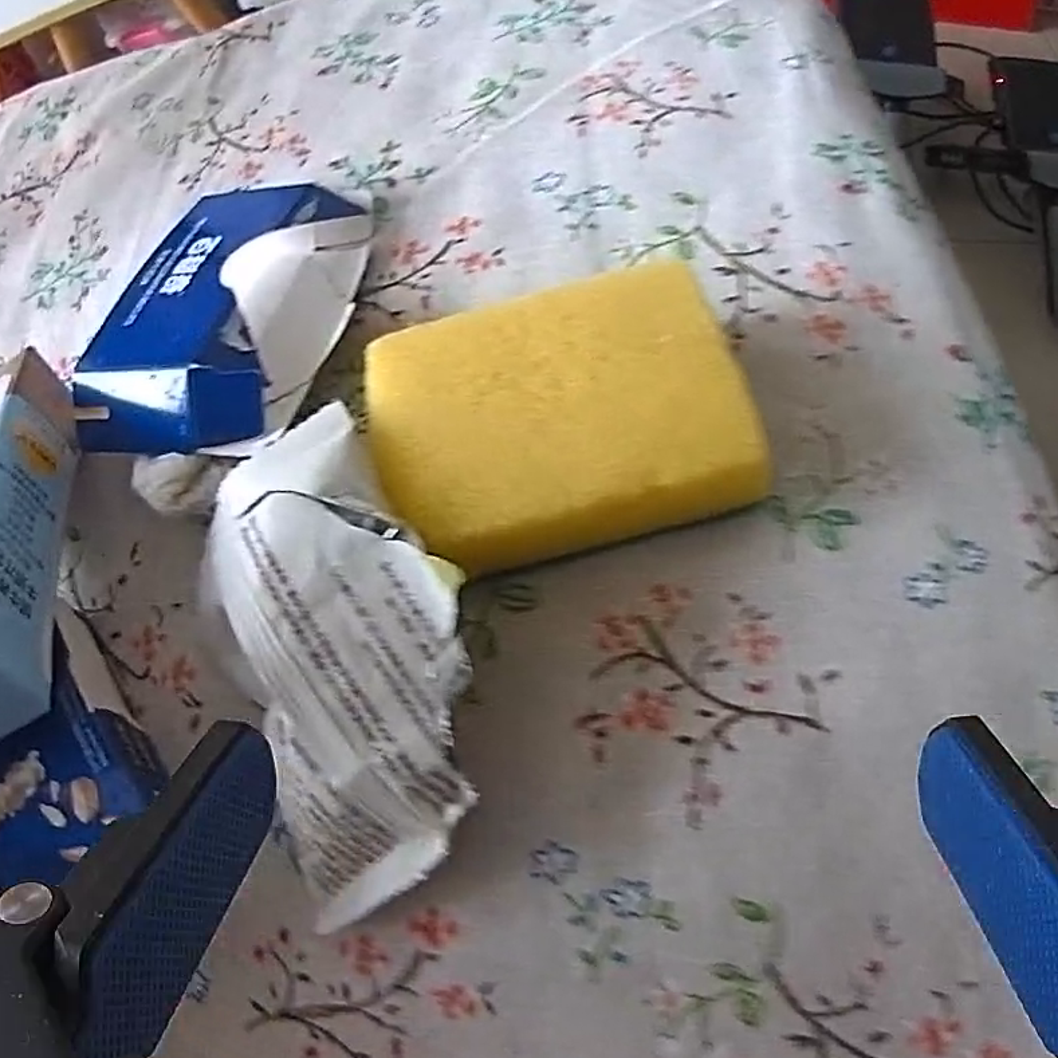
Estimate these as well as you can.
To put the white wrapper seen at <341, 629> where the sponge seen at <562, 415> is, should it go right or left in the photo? right
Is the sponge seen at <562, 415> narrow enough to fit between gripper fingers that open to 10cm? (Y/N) Y
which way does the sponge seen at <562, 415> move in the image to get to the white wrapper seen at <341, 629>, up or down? down
